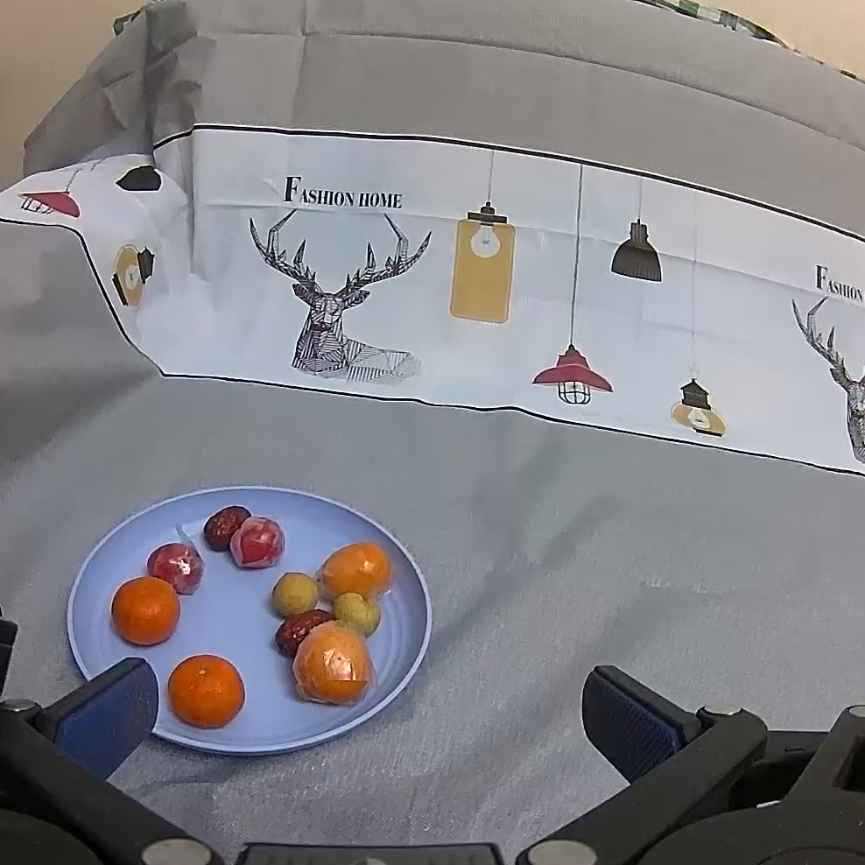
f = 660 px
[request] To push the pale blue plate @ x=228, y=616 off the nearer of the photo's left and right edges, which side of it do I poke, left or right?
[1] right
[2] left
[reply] 1
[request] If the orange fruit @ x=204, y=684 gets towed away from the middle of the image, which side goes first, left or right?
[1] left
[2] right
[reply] 1
